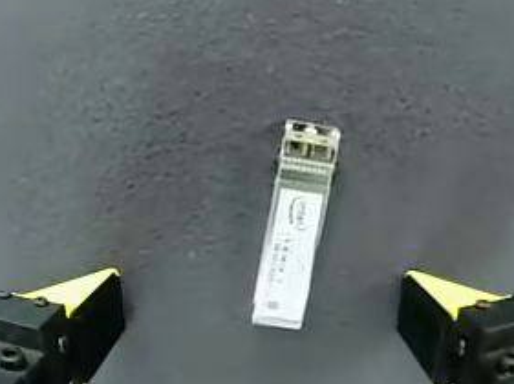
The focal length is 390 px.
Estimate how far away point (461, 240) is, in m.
0.105
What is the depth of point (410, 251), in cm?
10.5
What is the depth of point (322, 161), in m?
0.098
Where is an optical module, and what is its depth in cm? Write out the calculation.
Position in the image: (293, 227)
Edges: (268, 220), (322, 230)
Span in pixels = sqrt((322 - 268)**2 + (230 - 220)**2) = 55 px
Real span ~ 1.5 cm
Depth = focal length * real span / span in pixels = 390 * 1.5 / 55 = 10.6 cm
